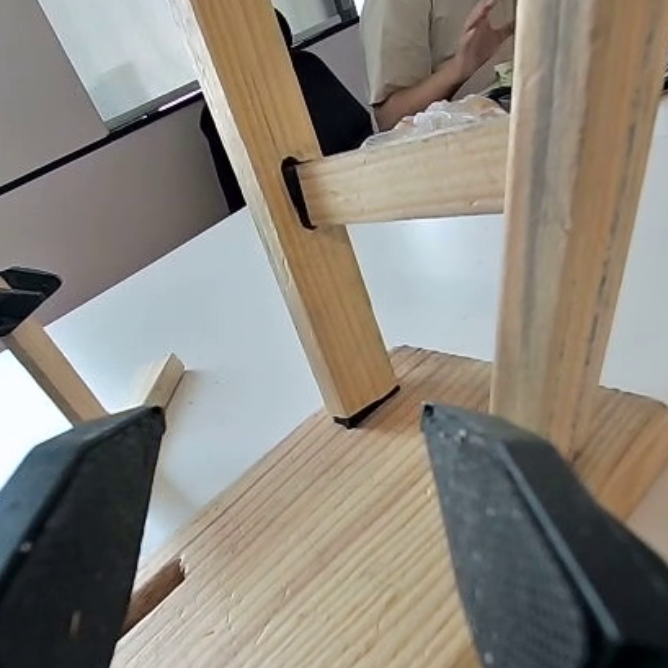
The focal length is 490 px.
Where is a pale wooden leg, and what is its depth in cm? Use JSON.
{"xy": [593, 25], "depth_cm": 9.2}
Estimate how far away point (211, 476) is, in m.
0.285
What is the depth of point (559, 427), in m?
0.146
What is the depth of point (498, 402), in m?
0.152
